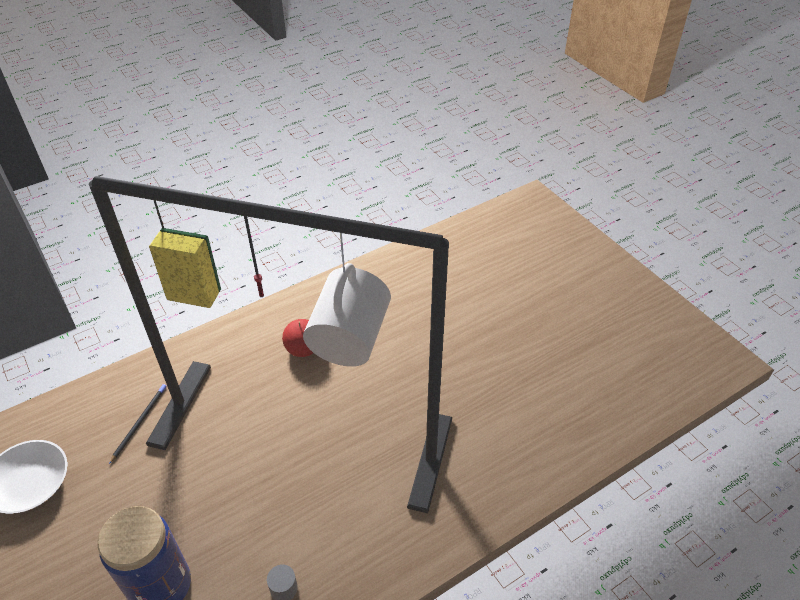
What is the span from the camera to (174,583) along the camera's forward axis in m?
0.91

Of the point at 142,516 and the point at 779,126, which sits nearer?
the point at 142,516

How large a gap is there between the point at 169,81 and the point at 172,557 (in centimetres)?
268.7

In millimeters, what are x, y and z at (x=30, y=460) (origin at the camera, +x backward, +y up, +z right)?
(-1084, -235, -540)

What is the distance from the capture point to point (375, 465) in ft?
3.55

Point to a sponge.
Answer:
[186,267]

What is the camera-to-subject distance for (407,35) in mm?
3429

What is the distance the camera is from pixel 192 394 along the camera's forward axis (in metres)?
1.16

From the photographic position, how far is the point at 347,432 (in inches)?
44.14

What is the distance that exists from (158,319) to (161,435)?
1.19m

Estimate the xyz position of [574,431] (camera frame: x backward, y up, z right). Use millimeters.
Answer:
(-1120, -199, 264)

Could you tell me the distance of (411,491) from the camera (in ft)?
3.42

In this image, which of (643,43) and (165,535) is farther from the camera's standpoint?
(643,43)

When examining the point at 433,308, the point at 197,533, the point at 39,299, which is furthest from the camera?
the point at 39,299

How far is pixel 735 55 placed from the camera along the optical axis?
3.29 metres

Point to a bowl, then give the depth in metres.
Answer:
[30, 475], 1.069 metres

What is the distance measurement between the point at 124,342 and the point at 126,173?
833mm

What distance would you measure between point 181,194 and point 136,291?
205 mm

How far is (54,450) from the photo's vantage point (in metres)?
1.08
